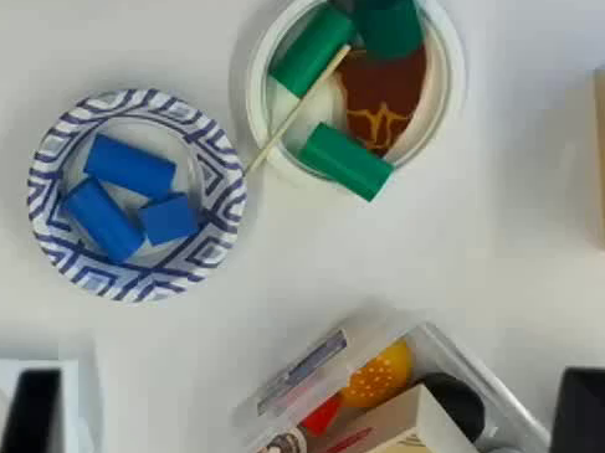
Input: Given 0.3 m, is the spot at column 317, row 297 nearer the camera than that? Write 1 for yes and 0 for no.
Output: 0
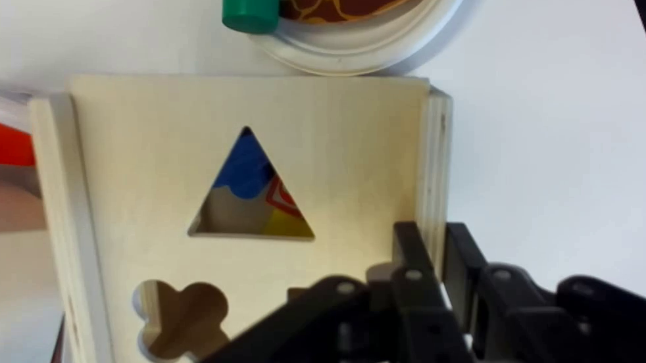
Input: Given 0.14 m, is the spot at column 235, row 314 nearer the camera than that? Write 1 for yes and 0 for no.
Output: 0
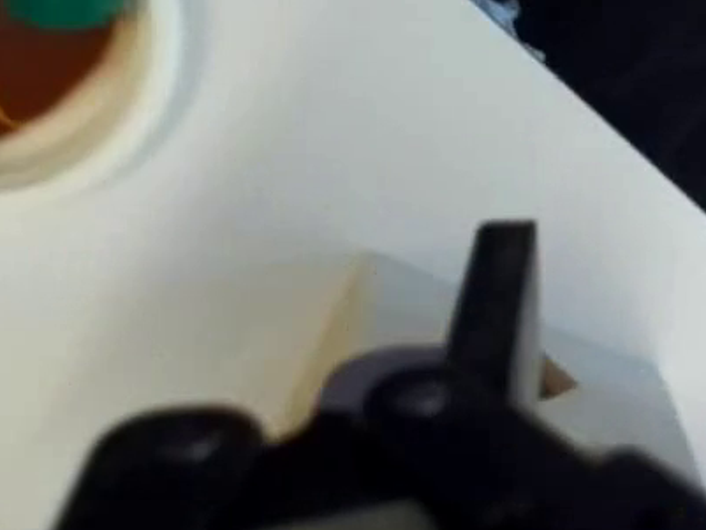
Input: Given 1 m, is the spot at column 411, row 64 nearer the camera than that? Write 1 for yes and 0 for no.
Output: 1
